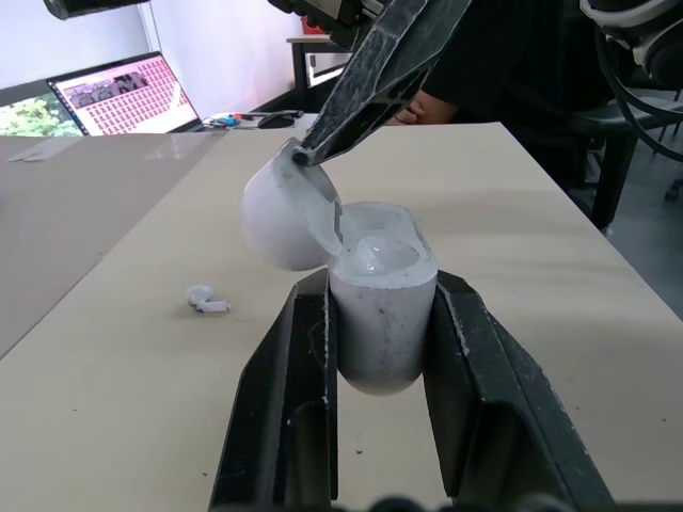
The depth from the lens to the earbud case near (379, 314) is 7.2 cm.
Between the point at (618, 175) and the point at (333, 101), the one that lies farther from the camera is the point at (618, 175).
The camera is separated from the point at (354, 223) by 8.9 cm.
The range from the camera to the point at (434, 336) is 7.6 cm.
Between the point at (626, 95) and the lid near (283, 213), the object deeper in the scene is the point at (626, 95).
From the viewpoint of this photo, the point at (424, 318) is 7.6 cm away.
